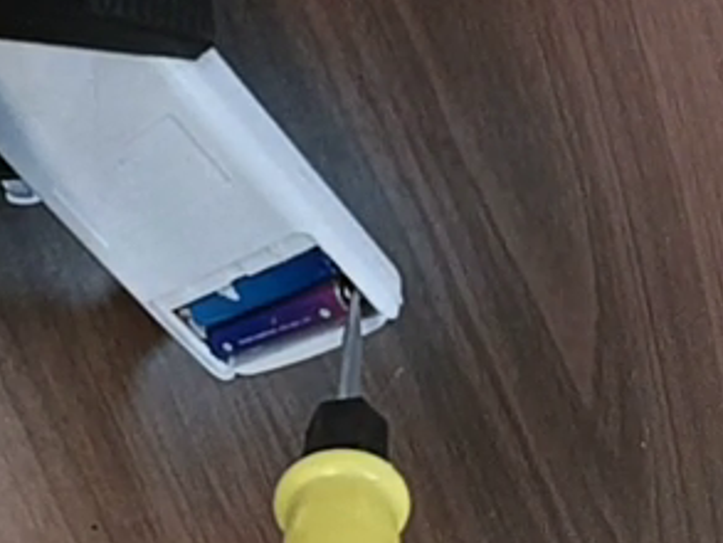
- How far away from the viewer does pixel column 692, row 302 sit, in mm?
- ~265 mm
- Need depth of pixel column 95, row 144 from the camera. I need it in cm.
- ~15.8 cm
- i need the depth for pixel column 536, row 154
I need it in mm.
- ~237 mm
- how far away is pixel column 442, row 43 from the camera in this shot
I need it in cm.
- ~22.2 cm
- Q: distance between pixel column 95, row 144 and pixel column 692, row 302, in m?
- ~0.198 m
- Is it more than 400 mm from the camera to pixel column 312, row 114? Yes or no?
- no
